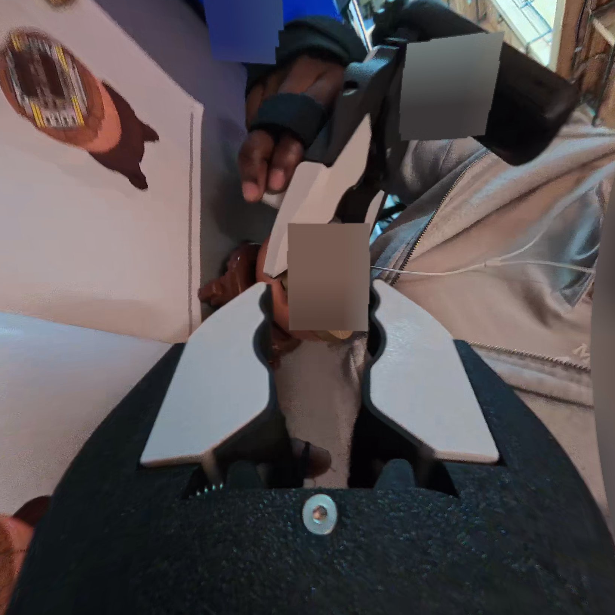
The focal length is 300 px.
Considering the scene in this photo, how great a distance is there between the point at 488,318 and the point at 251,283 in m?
0.210

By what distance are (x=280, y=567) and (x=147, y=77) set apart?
26.5 centimetres

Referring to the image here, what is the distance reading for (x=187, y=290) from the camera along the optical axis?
0.570 feet

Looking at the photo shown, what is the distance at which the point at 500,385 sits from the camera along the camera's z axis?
0.075m

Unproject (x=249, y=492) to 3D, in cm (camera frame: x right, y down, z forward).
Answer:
(-1.0, 3.2, 5.3)

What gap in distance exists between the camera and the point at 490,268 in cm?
27.4

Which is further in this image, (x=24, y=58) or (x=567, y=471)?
(x=24, y=58)

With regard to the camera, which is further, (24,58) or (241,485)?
(24,58)

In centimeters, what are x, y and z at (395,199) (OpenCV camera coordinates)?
(13.9, -16.9, 46.1)

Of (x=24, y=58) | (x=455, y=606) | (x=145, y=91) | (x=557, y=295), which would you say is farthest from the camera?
(x=557, y=295)

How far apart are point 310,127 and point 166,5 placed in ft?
0.711

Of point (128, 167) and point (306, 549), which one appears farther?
point (128, 167)

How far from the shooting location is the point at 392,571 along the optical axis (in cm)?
4.3

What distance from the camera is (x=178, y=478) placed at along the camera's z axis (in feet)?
0.197

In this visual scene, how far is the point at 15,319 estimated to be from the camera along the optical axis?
0.106 m

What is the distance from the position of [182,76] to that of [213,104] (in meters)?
0.031

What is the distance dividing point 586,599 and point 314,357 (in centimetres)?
23.5

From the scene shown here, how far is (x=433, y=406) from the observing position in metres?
0.071

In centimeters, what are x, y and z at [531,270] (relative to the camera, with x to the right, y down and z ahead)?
(20.0, -3.3, 25.7)

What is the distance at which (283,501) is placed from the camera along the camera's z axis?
52mm

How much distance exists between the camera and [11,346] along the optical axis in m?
0.101

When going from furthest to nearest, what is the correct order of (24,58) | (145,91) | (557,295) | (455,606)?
(557,295)
(145,91)
(24,58)
(455,606)
